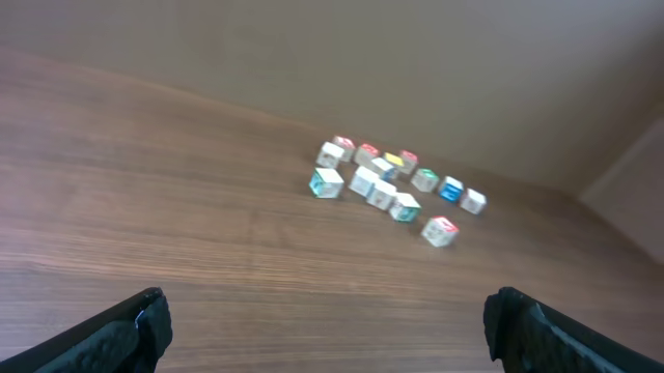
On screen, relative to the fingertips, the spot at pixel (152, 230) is higher.
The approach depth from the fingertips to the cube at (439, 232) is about 31.3 cm.
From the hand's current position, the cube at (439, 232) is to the right.
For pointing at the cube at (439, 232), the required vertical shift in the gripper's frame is down.
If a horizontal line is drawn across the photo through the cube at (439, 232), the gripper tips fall below it.
